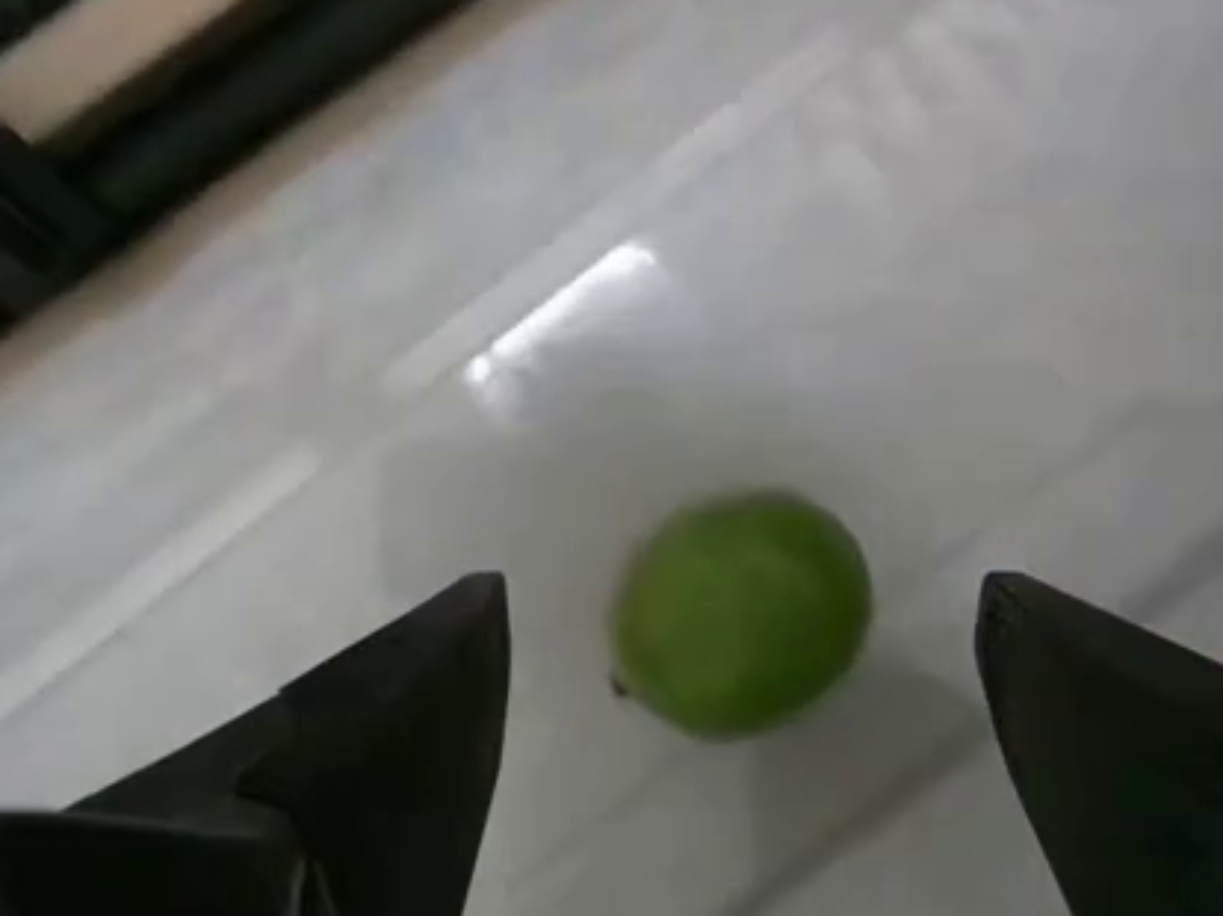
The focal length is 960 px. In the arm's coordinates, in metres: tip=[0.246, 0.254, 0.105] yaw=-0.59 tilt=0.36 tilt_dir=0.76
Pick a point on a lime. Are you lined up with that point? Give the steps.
Lime: pixel (740, 616)
Going straight down, the gripper lands at: (680, 554)
Gap right in the picture: about 0.010 m
Gap up in the picture: about -0.011 m
Picture right, in the arm's axes = (cos(yaw), sin(yaw)) = (cos(-0.59), sin(-0.59)) = (0.831, -0.556)
Picture up, in the arm's axes = (-sin(yaw), cos(yaw)) = (0.556, 0.831)
Move = gap right * picture right + gap up * picture up = 0.010 * (0.831, -0.556) + (-0.011) * (0.556, 0.831) = (0.002, -0.015) m
Goal = tip + move = (0.246, 0.254) + (0.002, -0.015) = (0.248, 0.239) m
Distance to move = sqrt(0.002^2 + (-0.015)^2) = 0.015 m
Lined up (within 0.02 m)? 0.015 < 0.02, so yes
